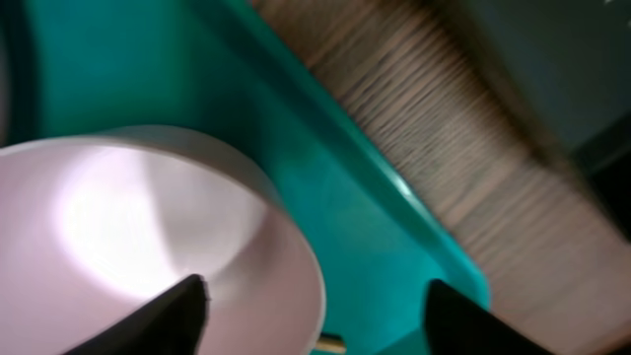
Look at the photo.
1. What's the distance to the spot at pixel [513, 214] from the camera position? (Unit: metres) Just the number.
0.166
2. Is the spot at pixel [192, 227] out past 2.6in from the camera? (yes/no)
Yes
